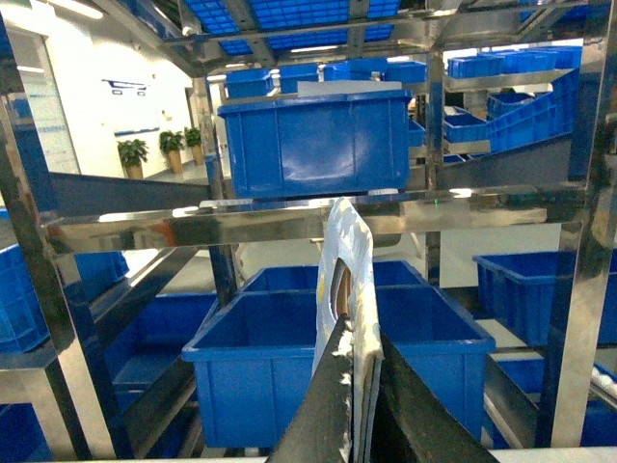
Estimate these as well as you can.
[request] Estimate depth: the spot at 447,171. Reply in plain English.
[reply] The spot at 447,171 is at a depth of 101 centimeters.
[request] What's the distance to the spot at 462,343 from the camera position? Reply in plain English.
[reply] The distance from the camera to the spot at 462,343 is 55 centimeters.
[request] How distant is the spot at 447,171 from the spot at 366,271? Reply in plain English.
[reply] A straight line from the spot at 366,271 to the spot at 447,171 would be 98 centimeters long.
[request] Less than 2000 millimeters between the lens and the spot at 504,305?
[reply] yes
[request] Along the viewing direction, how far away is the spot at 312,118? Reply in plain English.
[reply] From where the picture was taken, the spot at 312,118 is about 69 centimeters away.
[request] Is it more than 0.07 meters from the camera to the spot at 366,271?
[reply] yes
